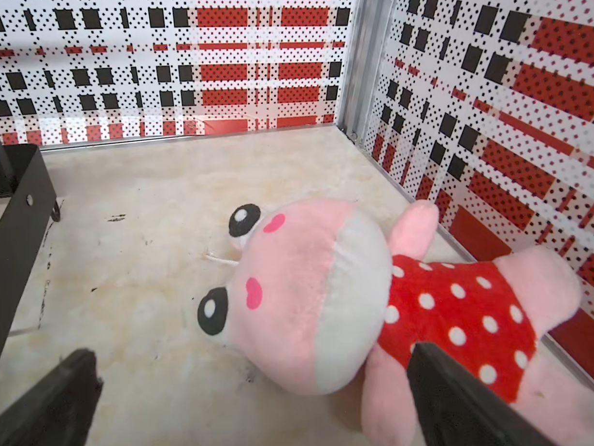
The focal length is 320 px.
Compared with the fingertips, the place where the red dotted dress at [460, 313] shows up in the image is higher.
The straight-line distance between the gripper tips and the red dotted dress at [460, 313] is 0.141 m.
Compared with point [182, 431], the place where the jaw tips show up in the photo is higher.
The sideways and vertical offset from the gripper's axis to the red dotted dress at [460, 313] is 0.113 m right and 0.048 m down.
